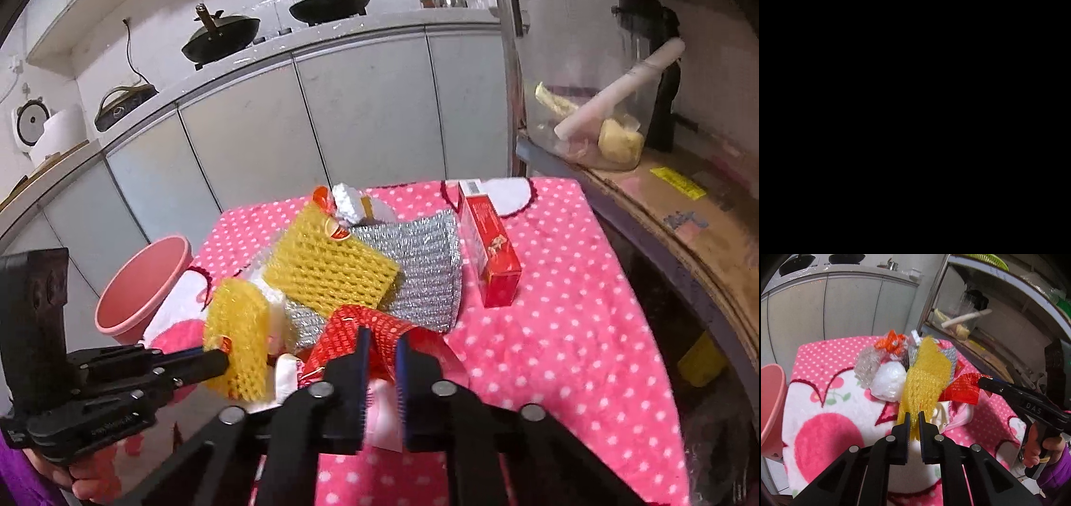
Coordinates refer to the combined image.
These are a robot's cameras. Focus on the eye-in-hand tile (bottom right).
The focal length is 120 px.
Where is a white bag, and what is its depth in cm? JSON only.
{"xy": [890, 380], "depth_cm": 15.8}
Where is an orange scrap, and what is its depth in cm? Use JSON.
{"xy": [892, 342], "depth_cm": 21.3}
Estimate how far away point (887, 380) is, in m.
0.16
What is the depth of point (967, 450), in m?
0.07
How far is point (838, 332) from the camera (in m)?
0.63
